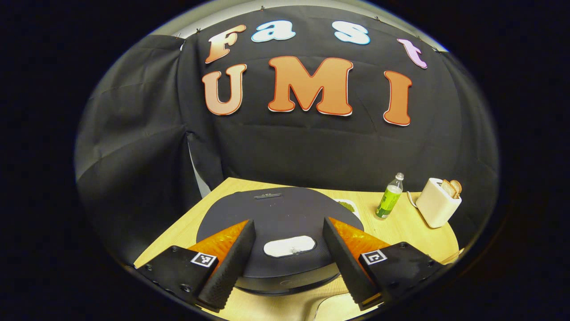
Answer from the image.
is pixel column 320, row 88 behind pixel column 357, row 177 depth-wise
no
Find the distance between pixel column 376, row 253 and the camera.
approx. 2.4 in
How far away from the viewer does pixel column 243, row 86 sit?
approx. 22.9 in
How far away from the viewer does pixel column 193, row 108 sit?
approx. 28.9 in
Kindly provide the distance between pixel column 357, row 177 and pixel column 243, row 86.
approx. 30.0 in
